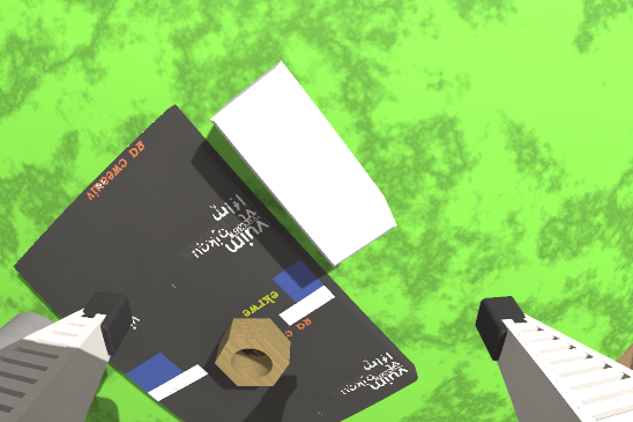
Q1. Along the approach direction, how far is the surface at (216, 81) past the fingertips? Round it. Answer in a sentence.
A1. To be level with the surface at (216, 81), the gripper must still advance 0.10 m.

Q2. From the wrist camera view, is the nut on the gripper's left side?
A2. Yes

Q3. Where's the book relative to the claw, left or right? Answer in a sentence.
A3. Measured against the claw, the book lies left.

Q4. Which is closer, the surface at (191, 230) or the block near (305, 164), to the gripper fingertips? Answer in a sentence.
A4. Comparing distances from the fingertips to the surface at (191, 230) and to the block near (305, 164), the shorter one belongs to the block near (305, 164).

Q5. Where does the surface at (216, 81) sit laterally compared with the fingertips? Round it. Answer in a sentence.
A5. The side-to-side move that centers the gripper on the surface at (216, 81) is 0.04 m to the left.

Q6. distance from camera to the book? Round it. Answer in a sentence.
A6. In camera coordinates, the book has a depth of 0.21 m.

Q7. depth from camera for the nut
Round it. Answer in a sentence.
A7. Seen from the camera, the nut lies at a depth of 0.22 m.

